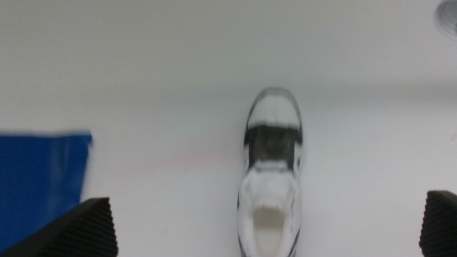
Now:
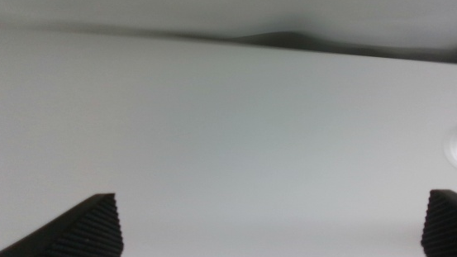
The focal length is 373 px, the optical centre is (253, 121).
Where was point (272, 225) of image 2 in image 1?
[269, 83]
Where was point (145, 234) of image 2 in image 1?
[151, 93]
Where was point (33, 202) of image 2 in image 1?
[55, 71]
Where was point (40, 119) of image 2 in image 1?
[65, 8]
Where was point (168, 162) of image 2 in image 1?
[173, 36]
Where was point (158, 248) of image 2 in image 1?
[162, 104]
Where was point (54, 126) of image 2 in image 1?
[76, 12]
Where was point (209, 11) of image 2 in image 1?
out of view
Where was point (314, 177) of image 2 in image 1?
[310, 42]
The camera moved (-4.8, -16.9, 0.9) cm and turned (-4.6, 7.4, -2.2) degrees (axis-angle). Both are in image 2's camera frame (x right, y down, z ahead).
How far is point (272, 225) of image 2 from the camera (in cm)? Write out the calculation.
Same point in image 1: (269, 83)
Lens distortion: small
Without the rotation = (269, 83) rotated by (4.6, -7.4, 2.2) degrees = (223, 52)
Parallax in y = 52 - 225 = -173 px
Pixels from centre = 52 - 121 = -69 px
Depth = (focal length * move down - pixels from centre * move ahead) / parallax = (373 * (-16.9) - (-69) * 0.9) / (-173) = (-6303.7 - (-62.1)) / (-173) = -6241.6 / (-173) = 36.1 cm
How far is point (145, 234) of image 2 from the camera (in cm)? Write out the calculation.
Same point in image 1: (151, 93)
Lens distortion: small
Without the rotation = (151, 93) rotated by (4.6, -7.4, 2.2) degrees = (98, 56)
Parallax in y = 56 - 234 = -178 px
Pixels from centre = 56 - 121 = -65 px
Depth = (focal length * move down - pixels from centre * move ahead) / parallax = (373 * (-16.9) - (-65) * 0.9) / (-178) = (-6303.7 - (-58.5)) / (-178) = -6245.2 / (-178) = 35.1 cm
